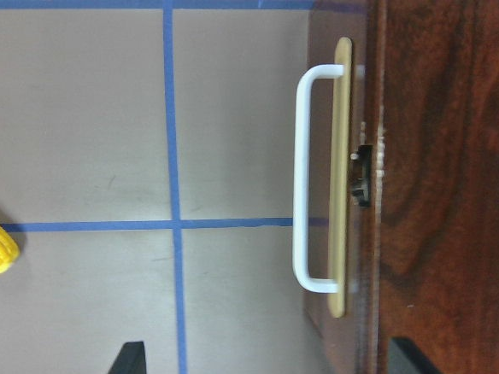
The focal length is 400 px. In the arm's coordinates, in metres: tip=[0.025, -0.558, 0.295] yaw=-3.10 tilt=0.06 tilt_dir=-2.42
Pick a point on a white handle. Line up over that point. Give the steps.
White handle: at (330, 72)
Where the gripper would land: (234, 236)
Error right in the image ~ 0.065 m
Error up in the image ~ 0.142 m
Image right, in the arm's axes = (cos(yaw), sin(yaw)) = (cos(-3.10), sin(-3.10)) = (-0.999, -0.042)
Image up, in the arm's axes = (-sin(yaw), cos(yaw)) = (0.042, -0.999)
Move = error right * image right + error up * image up = 0.065 * (-0.999, -0.042) + 0.142 * (0.042, -0.999) = (-0.059, -0.145) m
Target = tip + move = (0.025, -0.558) + (-0.059, -0.145) = (-0.034, -0.703) m
Distance to move = sqrt((-0.059)**2 + (-0.145)**2) = 0.157 m
Lined up before moving (within 0.02 m)? 0.157 >= 0.02, so no
